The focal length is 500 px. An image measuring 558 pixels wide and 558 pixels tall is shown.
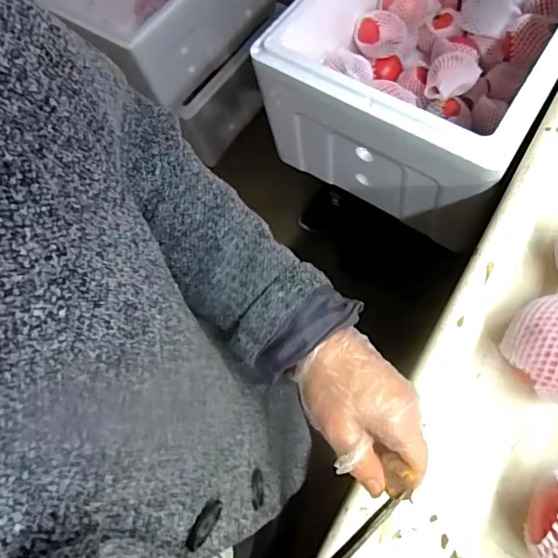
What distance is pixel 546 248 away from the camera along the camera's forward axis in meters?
0.499

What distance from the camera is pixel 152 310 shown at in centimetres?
22.8

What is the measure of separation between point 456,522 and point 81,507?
35.1cm

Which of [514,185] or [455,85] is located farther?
[455,85]

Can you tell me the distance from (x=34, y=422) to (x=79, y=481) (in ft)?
0.127

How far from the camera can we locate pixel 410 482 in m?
0.339

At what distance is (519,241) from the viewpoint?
19.73 inches

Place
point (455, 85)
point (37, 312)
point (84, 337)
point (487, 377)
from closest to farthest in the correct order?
point (37, 312) < point (84, 337) < point (487, 377) < point (455, 85)

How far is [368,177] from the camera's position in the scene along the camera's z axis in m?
0.731

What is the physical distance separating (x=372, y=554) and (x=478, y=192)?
1.292ft

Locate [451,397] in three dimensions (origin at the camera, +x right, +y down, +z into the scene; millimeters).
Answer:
(168, 110, 475)

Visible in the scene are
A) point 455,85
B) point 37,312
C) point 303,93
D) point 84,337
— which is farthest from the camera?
point 455,85

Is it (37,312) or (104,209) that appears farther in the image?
(104,209)

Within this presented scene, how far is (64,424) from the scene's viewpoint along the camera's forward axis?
0.187 m

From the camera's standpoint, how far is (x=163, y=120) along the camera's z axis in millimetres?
353

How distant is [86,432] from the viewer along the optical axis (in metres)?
0.194

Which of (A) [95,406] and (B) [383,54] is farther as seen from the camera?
(B) [383,54]

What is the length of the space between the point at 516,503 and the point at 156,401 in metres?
0.364

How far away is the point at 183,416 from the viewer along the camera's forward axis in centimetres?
24.4

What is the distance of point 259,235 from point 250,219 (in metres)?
0.015

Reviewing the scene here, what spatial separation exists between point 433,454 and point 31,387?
1.271 ft

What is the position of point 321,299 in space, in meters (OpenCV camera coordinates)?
(0.032, 0.012, 0.350)

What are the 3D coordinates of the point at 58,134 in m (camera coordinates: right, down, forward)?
(-0.082, -0.057, 0.203)
